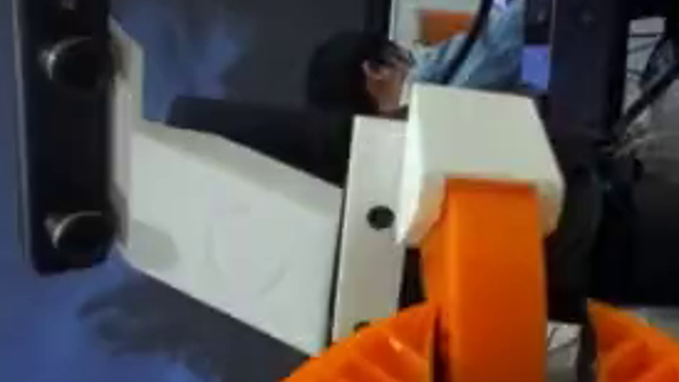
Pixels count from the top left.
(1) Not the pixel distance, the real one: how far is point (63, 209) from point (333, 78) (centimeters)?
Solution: As the crow flies, point (63, 209) to point (333, 78) is 126.2 centimeters.
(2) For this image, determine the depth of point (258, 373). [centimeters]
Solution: In camera coordinates, point (258, 373) has a depth of 206.8 centimeters.
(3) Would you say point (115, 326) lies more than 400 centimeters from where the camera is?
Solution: No
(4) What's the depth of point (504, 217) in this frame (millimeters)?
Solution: In camera coordinates, point (504, 217) has a depth of 170 millimeters.
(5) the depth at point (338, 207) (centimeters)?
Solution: Point (338, 207) lies at roughly 29.1 centimeters from the camera.
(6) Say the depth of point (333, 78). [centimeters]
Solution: Point (333, 78) is at a depth of 157.9 centimeters.
